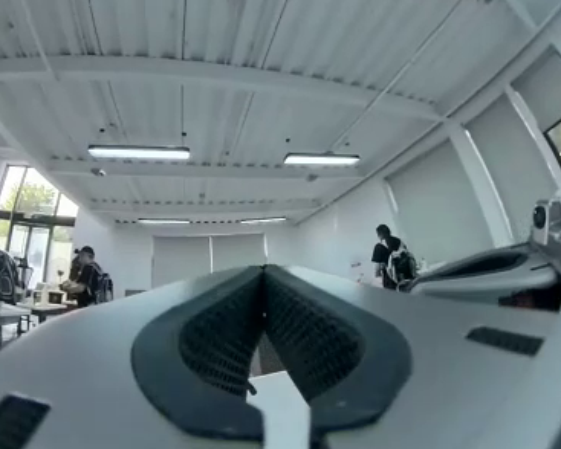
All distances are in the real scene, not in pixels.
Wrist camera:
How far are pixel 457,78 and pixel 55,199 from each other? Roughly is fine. 863 centimetres
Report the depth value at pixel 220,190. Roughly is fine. 424 centimetres
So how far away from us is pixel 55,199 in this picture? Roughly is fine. 458 centimetres
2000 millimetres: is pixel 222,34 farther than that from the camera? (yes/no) no
